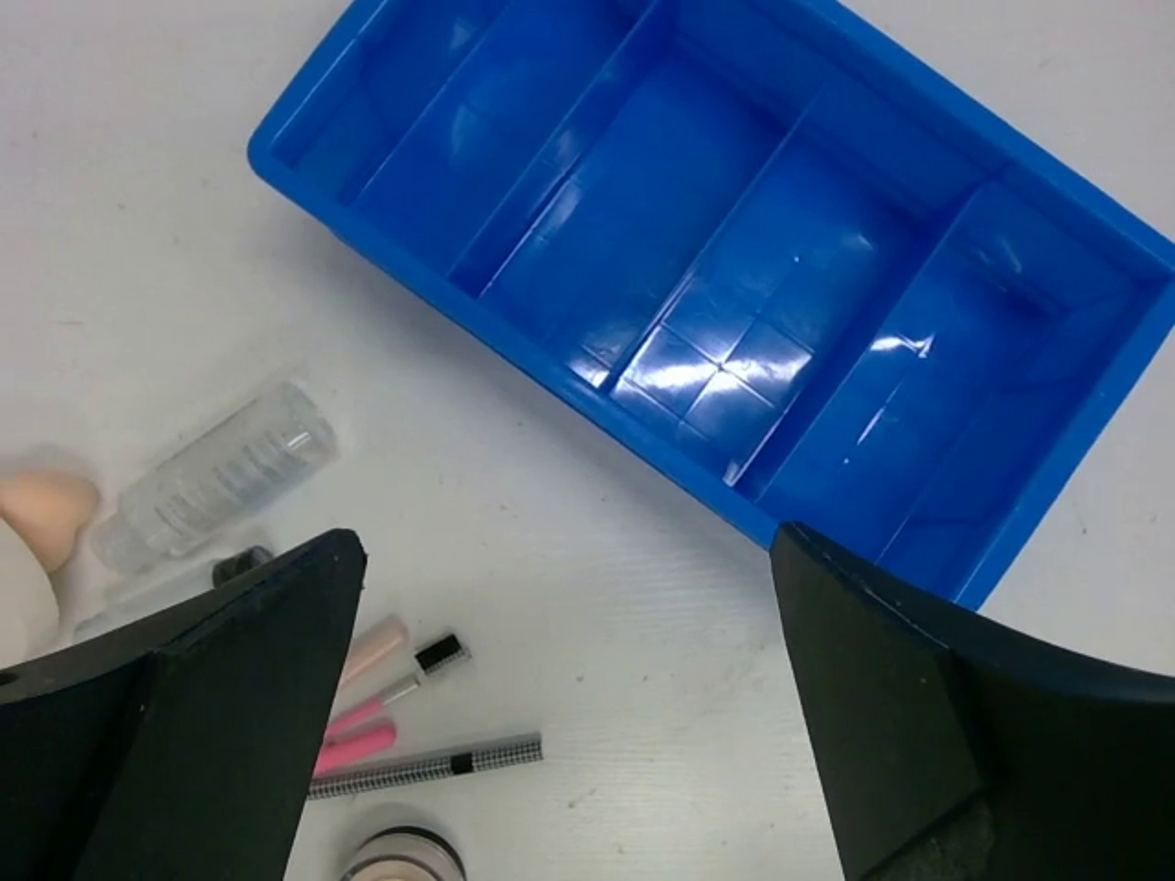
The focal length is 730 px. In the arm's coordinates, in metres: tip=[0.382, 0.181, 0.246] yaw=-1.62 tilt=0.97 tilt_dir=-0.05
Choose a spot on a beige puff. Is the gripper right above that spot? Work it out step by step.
Beige puff: pixel (46, 505)
Spot straight below the gripper: (581, 527)
Offset right in the image ≈ -0.249 m
Offset up in the image ≈ 0.012 m
Image right, in the arm's axes = (cos(yaw), sin(yaw)) = (cos(-1.62), sin(-1.62)) = (-0.049, -0.999)
Image up, in the arm's axes = (-sin(yaw), cos(yaw)) = (0.999, -0.049)
Move = offset right × image right + offset up × image up = -0.249 × (-0.049, -0.999) + 0.012 × (0.999, -0.049) = (0.024, 0.248) m
New position = tip + move = (0.382, 0.181) + (0.024, 0.248) = (0.406, 0.429) m
Length of the move = √(0.024² + 0.248²) = 0.249 m
Lined up (within 0.02 m)? 0.249 ≥ 0.02, so no
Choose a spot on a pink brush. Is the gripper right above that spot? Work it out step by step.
Pink brush: pixel (377, 738)
Spot straight below the gripper: (581, 527)
Offset right in the image ≈ -0.101 m
Offset up in the image ≈ -0.102 m
Image right, in the arm's axes = (cos(yaw), sin(yaw)) = (cos(-1.62), sin(-1.62)) = (-0.049, -0.999)
Image up, in the arm's axes = (-sin(yaw), cos(yaw)) = (0.999, -0.049)
Move = offset right × image right + offset up × image up = -0.101 × (-0.049, -0.999) + (-0.102) × (0.999, -0.049) = (-0.097, 0.106) m
New position = tip + move = (0.382, 0.181) + (-0.097, 0.106) = (0.285, 0.287) m
Length of the move = √((-0.097)² + 0.106²) = 0.144 m
Lined up (within 0.02 m)? 0.144 ≥ 0.02, so no
